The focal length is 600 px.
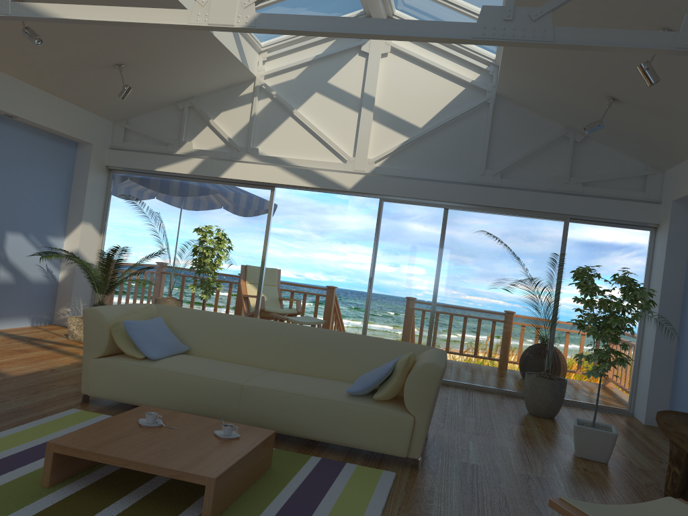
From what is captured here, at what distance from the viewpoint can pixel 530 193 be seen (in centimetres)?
639

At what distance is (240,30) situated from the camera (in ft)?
9.63

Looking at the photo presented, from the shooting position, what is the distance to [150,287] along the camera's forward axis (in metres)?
7.36

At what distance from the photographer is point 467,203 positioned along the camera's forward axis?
6.52 metres

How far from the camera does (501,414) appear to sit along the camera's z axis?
17.8 ft

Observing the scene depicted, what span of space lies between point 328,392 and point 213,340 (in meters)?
1.18

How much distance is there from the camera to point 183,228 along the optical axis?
7.31 meters

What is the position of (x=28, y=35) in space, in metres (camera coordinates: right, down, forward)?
(-2.49, -1.75, 4.70)

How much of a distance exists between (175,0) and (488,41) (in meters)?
3.51

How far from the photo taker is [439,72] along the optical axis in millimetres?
6733

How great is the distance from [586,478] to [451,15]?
4.47m

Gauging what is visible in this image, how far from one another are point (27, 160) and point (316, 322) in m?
3.75

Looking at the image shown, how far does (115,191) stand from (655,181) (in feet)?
20.5

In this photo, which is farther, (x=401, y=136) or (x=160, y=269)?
(x=160, y=269)

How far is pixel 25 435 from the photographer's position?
3.22 m

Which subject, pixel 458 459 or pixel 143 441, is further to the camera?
pixel 458 459

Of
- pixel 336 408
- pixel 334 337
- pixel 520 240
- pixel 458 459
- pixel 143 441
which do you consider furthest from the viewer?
pixel 520 240

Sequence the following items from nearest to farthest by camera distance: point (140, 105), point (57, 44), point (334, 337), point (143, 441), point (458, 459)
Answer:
point (143, 441) → point (458, 459) → point (334, 337) → point (57, 44) → point (140, 105)

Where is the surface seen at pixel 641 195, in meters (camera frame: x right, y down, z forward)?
(3.10, -0.65, 6.21)

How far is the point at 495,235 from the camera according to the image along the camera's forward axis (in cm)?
652

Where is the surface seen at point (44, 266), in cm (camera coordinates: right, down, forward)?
(-345, 10, 687)

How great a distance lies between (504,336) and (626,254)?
1539 millimetres
